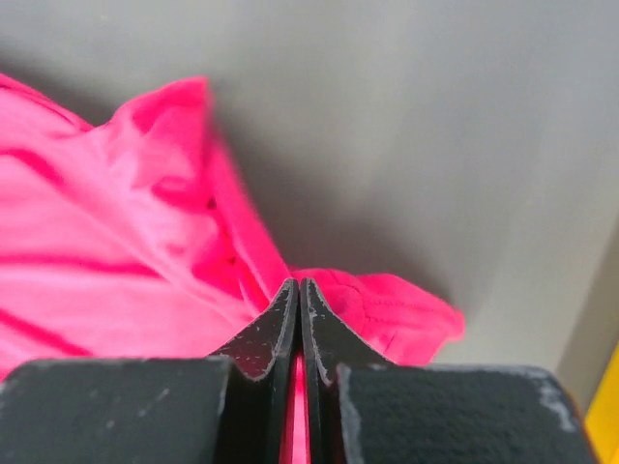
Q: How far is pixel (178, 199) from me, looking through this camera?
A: Measured from the camera, pixel (178, 199) is 23.0 cm away.
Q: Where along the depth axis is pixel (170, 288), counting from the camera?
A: The photo places pixel (170, 288) at a depth of 26.0 cm.
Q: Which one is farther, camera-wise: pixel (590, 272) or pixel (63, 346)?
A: Of pixel (590, 272) and pixel (63, 346), the one sitting further away is pixel (63, 346).
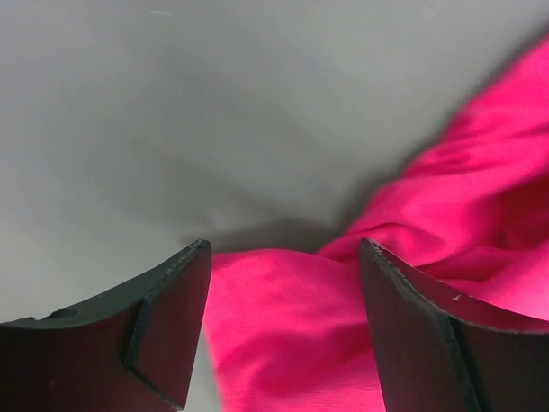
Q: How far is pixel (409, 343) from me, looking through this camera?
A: Measured from the camera, pixel (409, 343) is 9.0 cm away.
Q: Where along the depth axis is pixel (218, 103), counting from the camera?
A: The photo places pixel (218, 103) at a depth of 14.1 cm.
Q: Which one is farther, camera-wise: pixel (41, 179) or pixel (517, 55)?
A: Of pixel (41, 179) and pixel (517, 55), the one sitting further away is pixel (41, 179).
